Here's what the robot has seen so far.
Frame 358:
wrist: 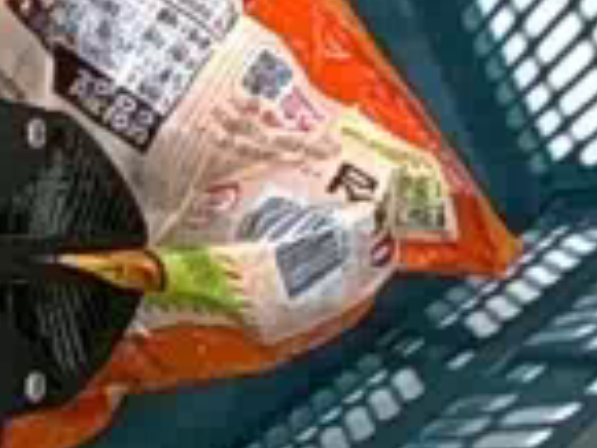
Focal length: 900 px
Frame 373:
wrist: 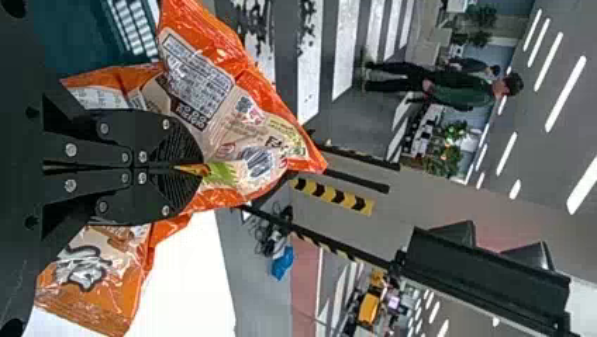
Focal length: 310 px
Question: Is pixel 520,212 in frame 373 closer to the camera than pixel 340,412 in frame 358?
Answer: No

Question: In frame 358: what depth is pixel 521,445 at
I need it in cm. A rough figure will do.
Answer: 18

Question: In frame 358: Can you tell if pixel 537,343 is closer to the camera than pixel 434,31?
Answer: Yes

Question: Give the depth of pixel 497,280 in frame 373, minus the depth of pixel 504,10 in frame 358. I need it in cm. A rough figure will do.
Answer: 122

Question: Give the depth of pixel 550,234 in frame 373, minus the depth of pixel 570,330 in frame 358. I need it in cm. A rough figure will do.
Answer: 211

